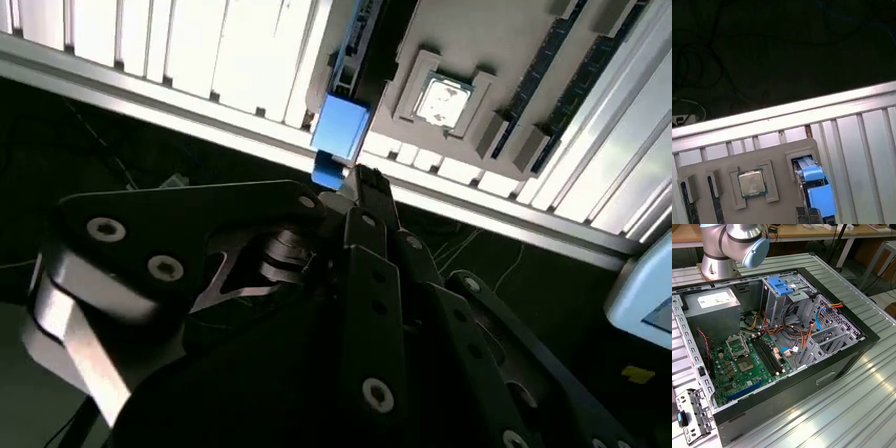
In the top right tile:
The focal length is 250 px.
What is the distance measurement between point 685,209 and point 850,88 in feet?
3.352

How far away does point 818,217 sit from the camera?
141 millimetres

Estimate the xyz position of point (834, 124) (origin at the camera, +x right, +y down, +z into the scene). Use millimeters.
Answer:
(77, 19, 370)

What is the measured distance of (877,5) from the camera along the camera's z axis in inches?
48.43

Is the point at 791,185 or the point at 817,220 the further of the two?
the point at 791,185

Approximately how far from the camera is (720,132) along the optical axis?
0.369m

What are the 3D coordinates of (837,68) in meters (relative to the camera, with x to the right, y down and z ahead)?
(0.262, -0.212, 1.212)

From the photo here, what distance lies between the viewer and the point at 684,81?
4.009 feet

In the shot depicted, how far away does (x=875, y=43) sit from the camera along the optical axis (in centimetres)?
122.0

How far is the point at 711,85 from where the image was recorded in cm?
121.5

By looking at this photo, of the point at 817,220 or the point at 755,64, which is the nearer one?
the point at 817,220

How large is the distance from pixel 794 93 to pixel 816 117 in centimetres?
84.1

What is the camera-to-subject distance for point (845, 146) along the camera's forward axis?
1.197 ft

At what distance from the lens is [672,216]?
0.361 metres

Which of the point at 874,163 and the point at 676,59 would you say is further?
the point at 676,59

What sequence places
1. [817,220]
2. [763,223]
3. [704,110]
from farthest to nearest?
[704,110] → [763,223] → [817,220]

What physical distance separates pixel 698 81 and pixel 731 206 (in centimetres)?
97.3

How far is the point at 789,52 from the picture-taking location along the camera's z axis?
1218mm

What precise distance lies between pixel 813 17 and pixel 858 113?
3.204ft

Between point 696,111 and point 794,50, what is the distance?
1.847 feet

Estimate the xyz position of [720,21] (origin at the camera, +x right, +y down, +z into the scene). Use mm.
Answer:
(-307, -441, 1230)

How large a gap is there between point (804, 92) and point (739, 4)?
0.535 m

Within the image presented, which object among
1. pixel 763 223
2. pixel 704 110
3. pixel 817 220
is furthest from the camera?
pixel 704 110
